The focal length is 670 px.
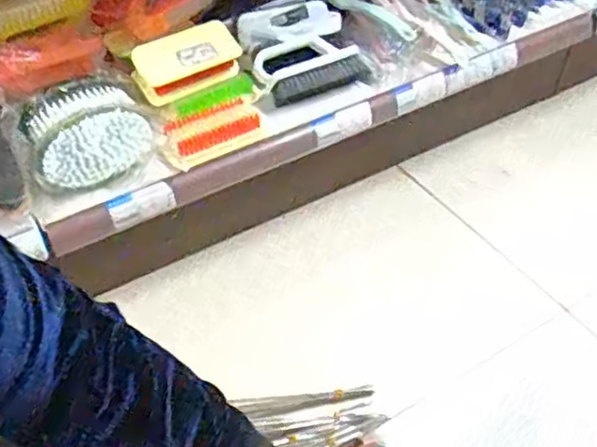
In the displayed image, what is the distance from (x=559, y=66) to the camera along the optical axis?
111.7cm

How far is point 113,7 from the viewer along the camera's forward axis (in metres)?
0.91

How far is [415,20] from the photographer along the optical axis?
978 mm

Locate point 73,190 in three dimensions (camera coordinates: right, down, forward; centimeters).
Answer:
(-26.3, -3.9, 77.6)

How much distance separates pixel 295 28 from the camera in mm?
931

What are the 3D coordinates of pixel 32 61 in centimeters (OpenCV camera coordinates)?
(-31.7, -19.3, 78.9)

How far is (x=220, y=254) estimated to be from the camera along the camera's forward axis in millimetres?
959

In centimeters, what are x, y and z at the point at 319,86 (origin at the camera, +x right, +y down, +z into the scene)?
(2.8, -18.7, 90.8)

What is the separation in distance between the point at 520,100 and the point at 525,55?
13.1cm

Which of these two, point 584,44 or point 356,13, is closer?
point 356,13

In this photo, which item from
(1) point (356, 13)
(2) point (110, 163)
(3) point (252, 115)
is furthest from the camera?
(1) point (356, 13)

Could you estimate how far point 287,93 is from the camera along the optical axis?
0.91 m

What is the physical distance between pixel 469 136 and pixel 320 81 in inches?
13.84

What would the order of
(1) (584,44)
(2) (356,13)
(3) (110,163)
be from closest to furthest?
(3) (110,163) < (2) (356,13) < (1) (584,44)

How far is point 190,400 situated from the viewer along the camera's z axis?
1.353 ft

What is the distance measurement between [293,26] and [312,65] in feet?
0.23

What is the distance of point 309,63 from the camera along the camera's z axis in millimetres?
902

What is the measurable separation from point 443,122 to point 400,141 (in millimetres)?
78

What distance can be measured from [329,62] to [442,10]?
0.22 meters

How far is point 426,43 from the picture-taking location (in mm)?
951

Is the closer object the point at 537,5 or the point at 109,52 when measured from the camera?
the point at 109,52

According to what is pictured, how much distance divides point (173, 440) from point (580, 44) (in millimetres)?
946

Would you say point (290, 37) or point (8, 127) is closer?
point (8, 127)
